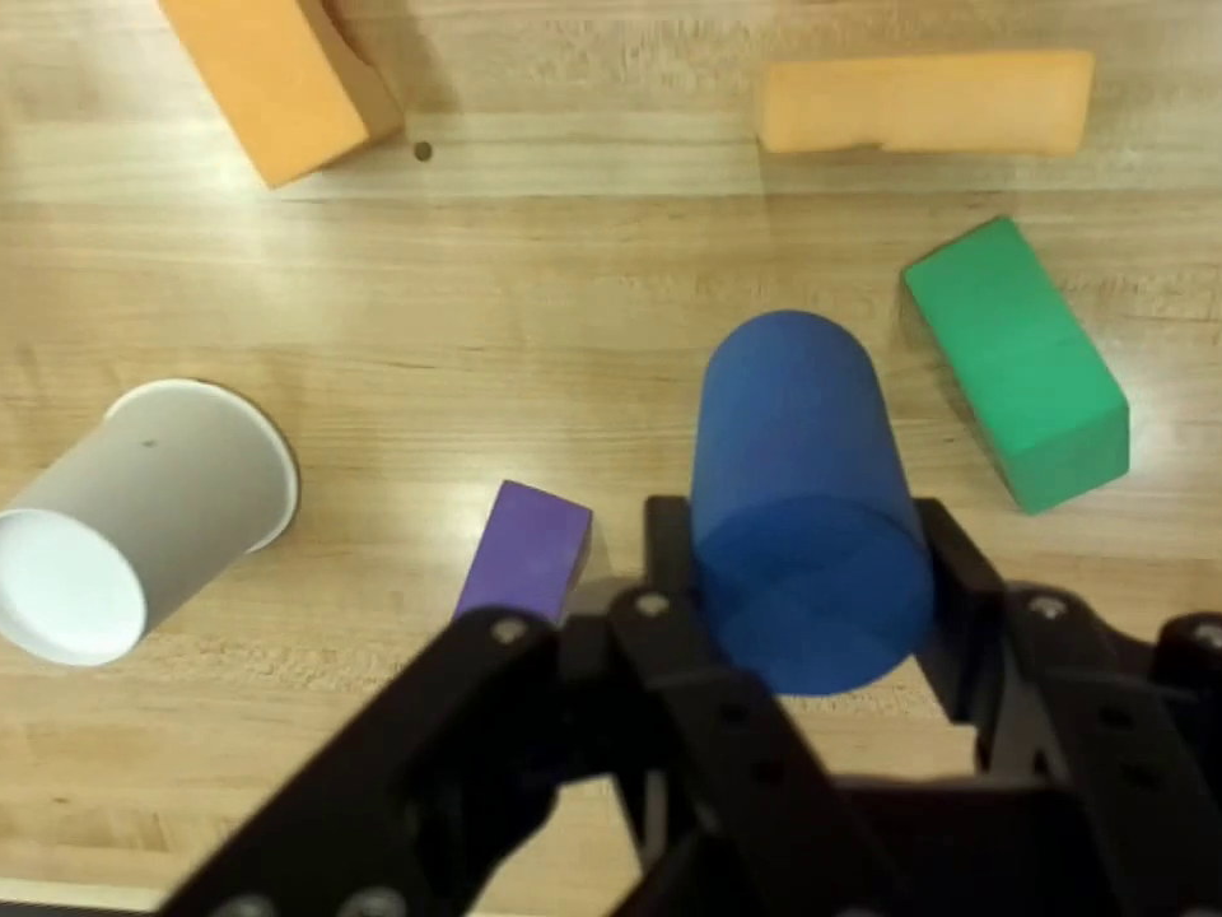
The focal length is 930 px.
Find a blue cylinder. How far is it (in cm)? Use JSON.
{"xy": [800, 434], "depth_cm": 14.6}
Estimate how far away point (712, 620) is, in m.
0.139
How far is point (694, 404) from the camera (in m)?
0.341
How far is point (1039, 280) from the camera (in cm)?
28.5
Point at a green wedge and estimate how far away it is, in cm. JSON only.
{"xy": [1022, 371], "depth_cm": 27.9}
